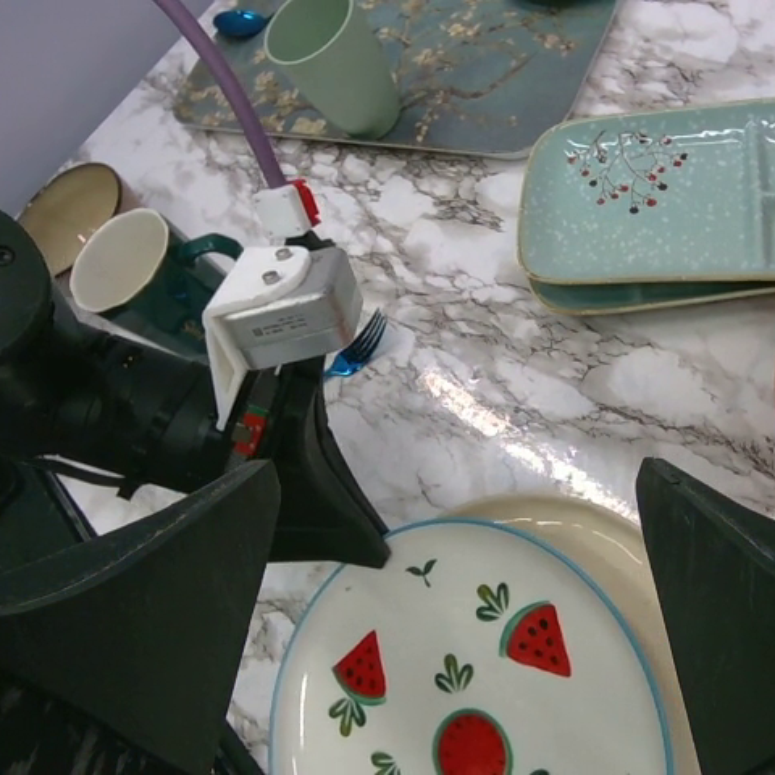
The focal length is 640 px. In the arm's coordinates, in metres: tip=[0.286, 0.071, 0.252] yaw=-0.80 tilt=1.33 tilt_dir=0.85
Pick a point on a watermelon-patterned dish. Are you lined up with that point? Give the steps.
Watermelon-patterned dish: pixel (473, 657)
Where the gripper would land, going straight down: (580, 582)
Error right in the image ~ -0.059 m
Error up in the image ~ -0.031 m
Image right, in the arm's axes = (cos(yaw), sin(yaw)) = (cos(-0.80), sin(-0.80)) = (0.697, -0.717)
Image up, in the arm's axes = (-sin(yaw), cos(yaw)) = (0.717, 0.697)
Move = error right * image right + error up * image up = -0.059 * (0.697, -0.717) + (-0.031) * (0.717, 0.697) = (-0.063, 0.021) m
Goal = tip + move = (0.286, 0.071) + (-0.063, 0.021) = (0.223, 0.092) m
Distance to move = sqrt((-0.063)**2 + 0.021**2) = 0.066 m
Lined up (within 0.02 m)? 0.066 >= 0.02, so no
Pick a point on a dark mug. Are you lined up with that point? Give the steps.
Dark mug: pixel (141, 275)
Where the gripper would land, going straight down: (580, 582)
Error right in the image ~ -0.280 m
Error up in the image ~ 0.215 m
Image right, in the arm's axes = (cos(yaw), sin(yaw)) = (cos(-0.80), sin(-0.80)) = (0.697, -0.717)
Image up, in the arm's axes = (-sin(yaw), cos(yaw)) = (0.717, 0.697)
Move = error right * image right + error up * image up = -0.280 * (0.697, -0.717) + 0.215 * (0.717, 0.697) = (-0.041, 0.351) m
Goal = tip + move = (0.286, 0.071) + (-0.041, 0.351) = (0.245, 0.422) m
Distance to move = sqrt((-0.041)**2 + 0.351**2) = 0.353 m
Lined up (within 0.02 m)? 0.353 >= 0.02, so no
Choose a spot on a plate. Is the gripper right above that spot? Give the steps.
Plate: pixel (743, 189)
Where the gripper would land, going straight down: (580, 582)
Error right in the image ~ 0.116 m
Error up in the image ~ 0.237 m
Image right, in the arm's axes = (cos(yaw), sin(yaw)) = (cos(-0.80), sin(-0.80)) = (0.697, -0.717)
Image up, in the arm's axes = (-sin(yaw), cos(yaw)) = (0.717, 0.697)
Move = error right * image right + error up * image up = 0.116 * (0.697, -0.717) + 0.237 * (0.717, 0.697) = (0.251, 0.082) m
Goal = tip + move = (0.286, 0.071) + (0.251, 0.082) = (0.537, 0.153) m
Distance to move = sqrt(0.251**2 + 0.082**2) = 0.264 m
Lined up (within 0.02 m)? 0.264 >= 0.02, so no
